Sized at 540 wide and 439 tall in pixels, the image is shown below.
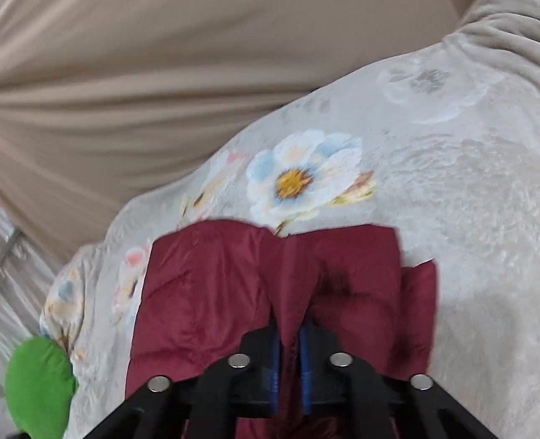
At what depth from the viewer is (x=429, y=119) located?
0.264 metres

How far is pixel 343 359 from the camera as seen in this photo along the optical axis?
71 mm

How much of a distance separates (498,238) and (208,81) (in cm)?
48.0

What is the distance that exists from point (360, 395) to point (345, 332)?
62 millimetres

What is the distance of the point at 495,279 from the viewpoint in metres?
0.141

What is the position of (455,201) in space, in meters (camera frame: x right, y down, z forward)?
(0.175, -0.022, 0.202)

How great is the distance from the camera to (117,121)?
0.459 meters

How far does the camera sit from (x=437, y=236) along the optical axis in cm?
19.9

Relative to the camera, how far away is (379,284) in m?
0.134

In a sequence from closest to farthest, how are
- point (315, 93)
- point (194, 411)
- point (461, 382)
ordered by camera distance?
point (194, 411) → point (461, 382) → point (315, 93)

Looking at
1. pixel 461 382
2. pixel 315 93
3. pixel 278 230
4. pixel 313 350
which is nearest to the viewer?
pixel 313 350

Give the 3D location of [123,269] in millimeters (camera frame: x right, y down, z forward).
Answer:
(-408, 127, 632)

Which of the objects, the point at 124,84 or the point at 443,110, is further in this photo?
the point at 124,84

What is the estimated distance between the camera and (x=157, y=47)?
348 millimetres

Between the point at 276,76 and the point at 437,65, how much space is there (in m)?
0.278

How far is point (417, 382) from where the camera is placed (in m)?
0.056

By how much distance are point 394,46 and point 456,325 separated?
461 mm

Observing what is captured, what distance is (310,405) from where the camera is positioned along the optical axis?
0.058m

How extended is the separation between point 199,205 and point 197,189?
6.5 centimetres

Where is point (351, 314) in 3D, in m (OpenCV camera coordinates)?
(0.041, 0.048, 0.121)

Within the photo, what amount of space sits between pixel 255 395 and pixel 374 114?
367 mm

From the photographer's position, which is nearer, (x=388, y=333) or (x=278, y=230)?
(x=388, y=333)

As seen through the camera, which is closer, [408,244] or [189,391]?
[189,391]
